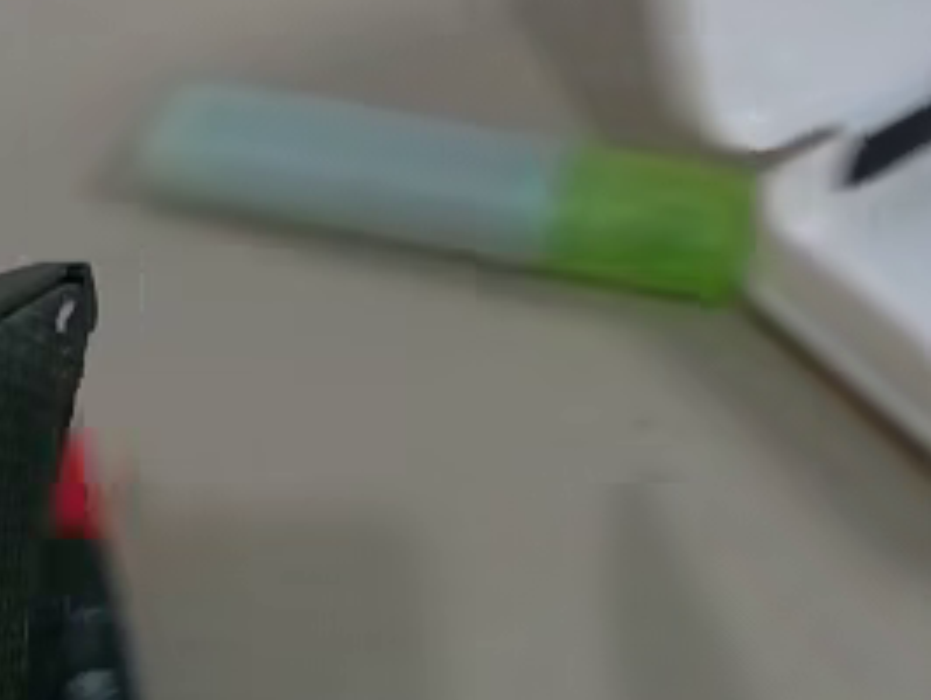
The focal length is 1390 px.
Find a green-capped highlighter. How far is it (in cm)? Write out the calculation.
Pixel: (582, 211)
Opposite edges: (146, 136), (749, 240)
Size in pixels = √((749 − 146)² + (240 − 136)²) = 612 px
Actual size ≈ 10.9 cm
Depth = focal length × actual size / size in pixels = 1390 × 10.9 / 612 = 24.8 cm
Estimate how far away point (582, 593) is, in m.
0.193
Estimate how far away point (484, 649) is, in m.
0.185
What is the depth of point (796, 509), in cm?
20.6
